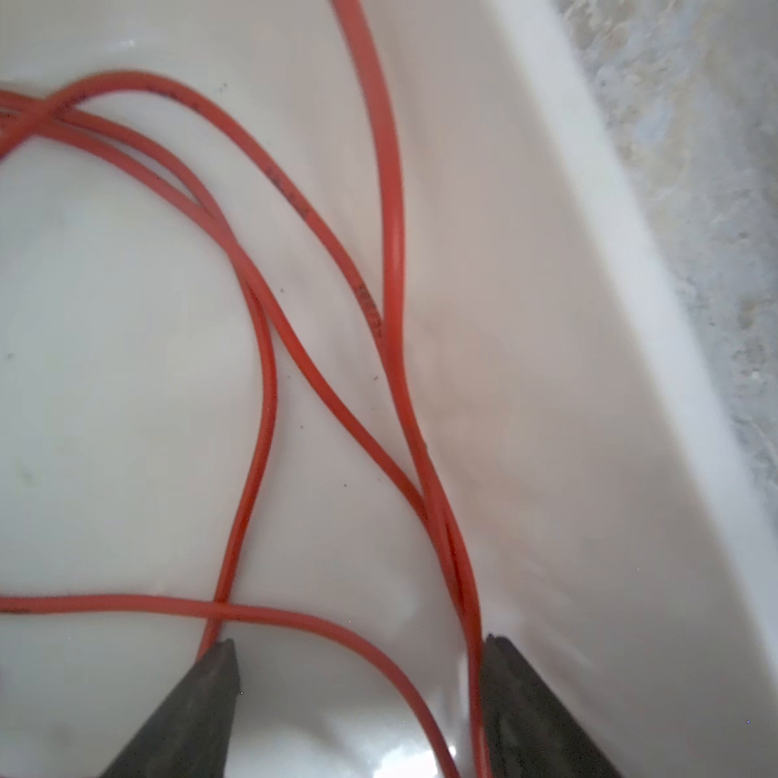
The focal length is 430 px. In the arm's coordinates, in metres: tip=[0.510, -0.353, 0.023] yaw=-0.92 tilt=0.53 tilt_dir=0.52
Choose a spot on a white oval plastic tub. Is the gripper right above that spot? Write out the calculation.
White oval plastic tub: pixel (65, 425)
Going straight down, the gripper lands at: (347, 651)
Error right in the picture ~ -0.064 m
Error up in the picture ~ 0.050 m
Picture right, in the arm's axes = (cos(yaw), sin(yaw)) = (cos(-0.92), sin(-0.92)) = (0.606, -0.796)
Picture up, in the arm's axes = (-sin(yaw), cos(yaw)) = (0.796, 0.606)
Move = error right * picture right + error up * picture up = -0.064 * (0.606, -0.796) + 0.050 * (0.796, 0.606) = (0.001, 0.081) m
Target = tip + move = (0.510, -0.353) + (0.001, 0.081) = (0.511, -0.272) m
Distance to move = sqrt(0.001**2 + 0.081**2) = 0.081 m
Lined up (within 0.02 m)? 0.081 >= 0.02, so no
